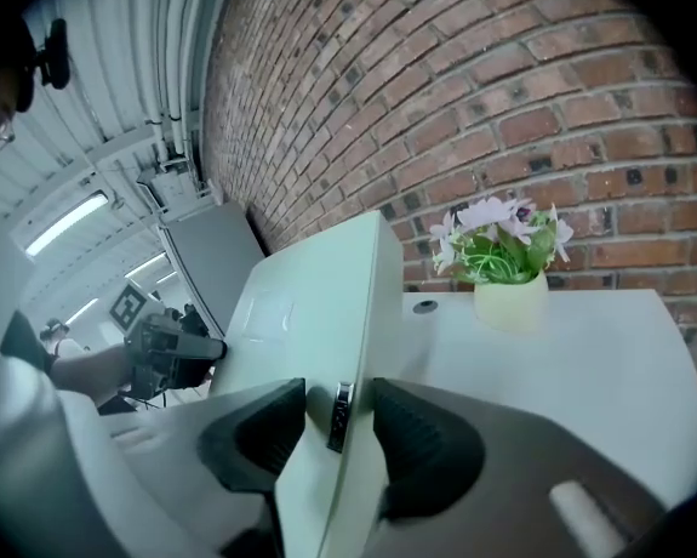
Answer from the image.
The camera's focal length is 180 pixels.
more distant of the spot at (484,335) / the spot at (207,277)	the spot at (207,277)
distance to the spot at (213,263) minus distance to the spot at (435,300)	21.6 in
depth of the spot at (366,366)	4.1 in
the spot at (252,329) z distance from camera	6.4 in
the spot at (316,261) depth (from camera)	5.9 in
